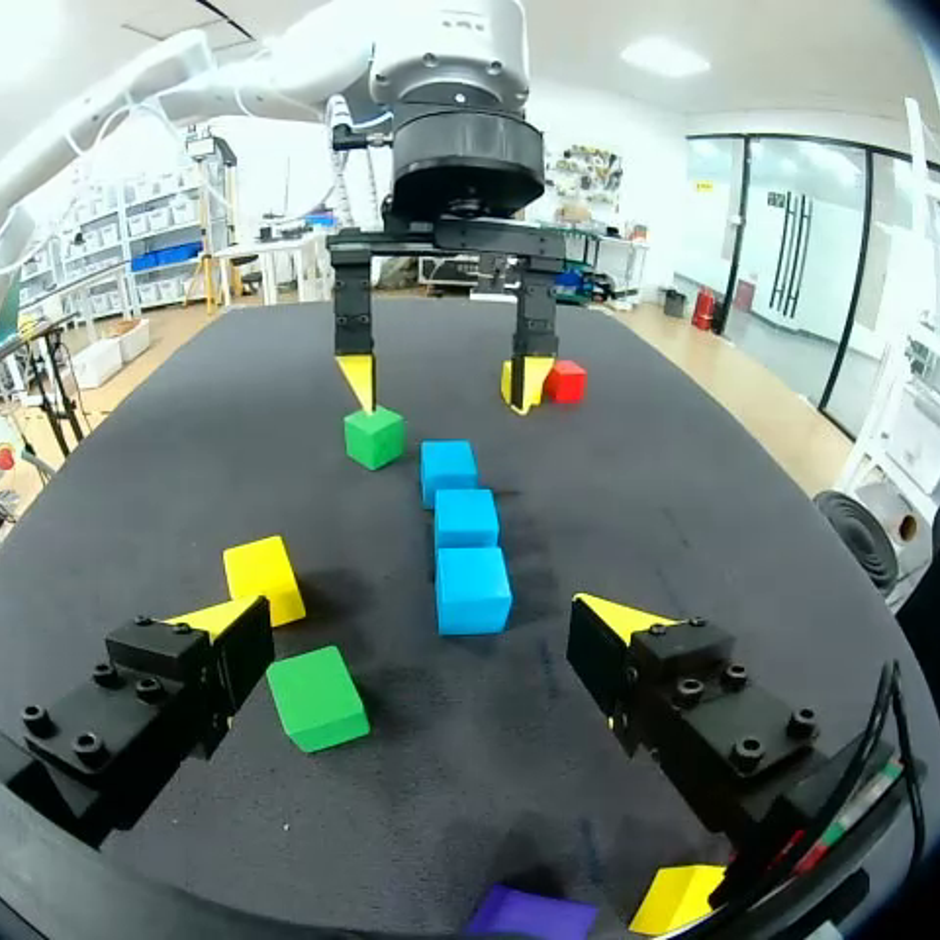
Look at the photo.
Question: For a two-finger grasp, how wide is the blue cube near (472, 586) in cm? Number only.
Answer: 3.1

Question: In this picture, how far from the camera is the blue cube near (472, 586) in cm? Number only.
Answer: 16.9

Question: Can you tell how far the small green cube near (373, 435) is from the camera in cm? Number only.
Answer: 26.5

